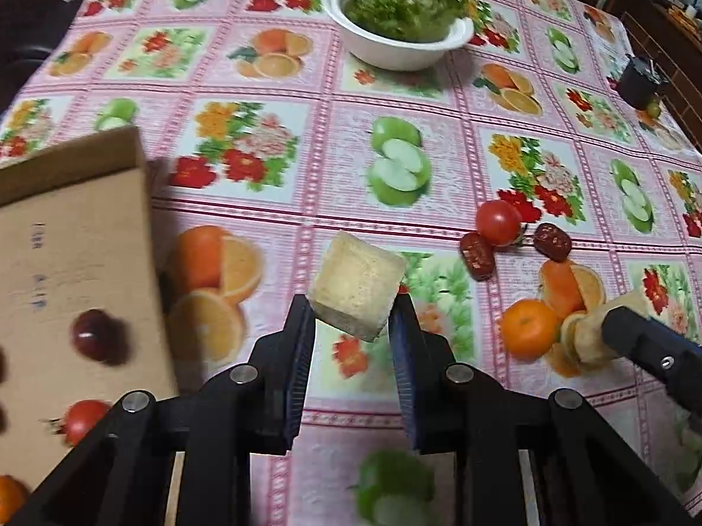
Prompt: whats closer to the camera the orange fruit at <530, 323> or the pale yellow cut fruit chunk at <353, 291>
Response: pale yellow cut fruit chunk

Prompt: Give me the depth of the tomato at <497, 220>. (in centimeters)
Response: 21.9

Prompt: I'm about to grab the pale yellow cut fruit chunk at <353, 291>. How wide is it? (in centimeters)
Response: 2.4

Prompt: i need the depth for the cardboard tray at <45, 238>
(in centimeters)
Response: 19.3

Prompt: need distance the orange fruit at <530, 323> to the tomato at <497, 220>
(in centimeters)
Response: 7.0

